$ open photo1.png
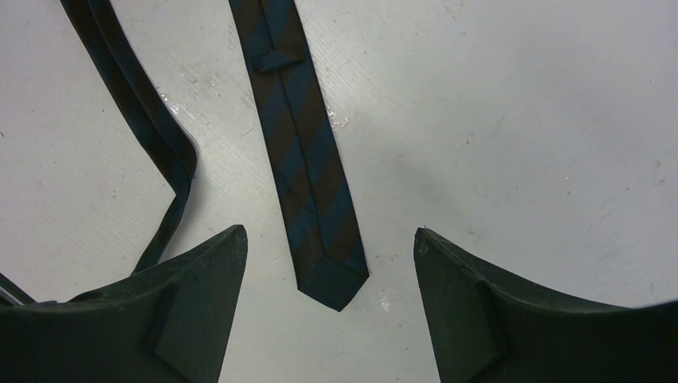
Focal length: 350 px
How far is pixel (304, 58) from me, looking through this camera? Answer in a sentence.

It's 300 mm away.

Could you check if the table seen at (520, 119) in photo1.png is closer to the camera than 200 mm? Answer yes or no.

No

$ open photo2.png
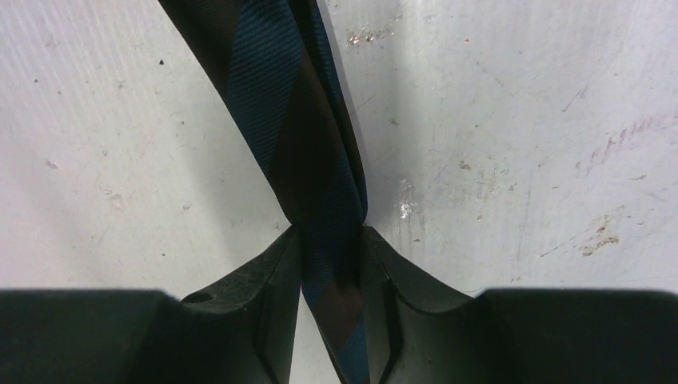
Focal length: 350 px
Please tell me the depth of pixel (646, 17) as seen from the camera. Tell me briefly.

Maybe 110 mm.

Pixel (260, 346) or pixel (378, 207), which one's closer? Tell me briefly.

Pixel (260, 346), it seems.

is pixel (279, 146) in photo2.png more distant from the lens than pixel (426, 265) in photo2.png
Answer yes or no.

No

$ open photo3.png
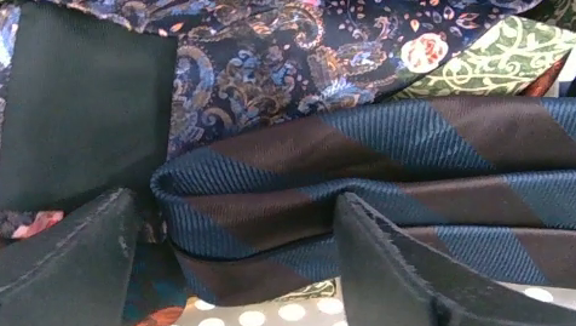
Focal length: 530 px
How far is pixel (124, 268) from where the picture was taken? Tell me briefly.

About 135 mm.

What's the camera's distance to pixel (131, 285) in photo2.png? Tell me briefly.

167 mm.

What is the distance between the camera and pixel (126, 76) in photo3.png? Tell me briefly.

138 mm or so.

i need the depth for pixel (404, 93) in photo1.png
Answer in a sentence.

Its depth is about 306 mm.

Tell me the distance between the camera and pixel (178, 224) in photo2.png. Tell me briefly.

150 mm, roughly.

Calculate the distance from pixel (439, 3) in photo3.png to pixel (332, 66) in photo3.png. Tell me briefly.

35 mm or so.

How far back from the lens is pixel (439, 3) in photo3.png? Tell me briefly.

Depth: 147 mm.

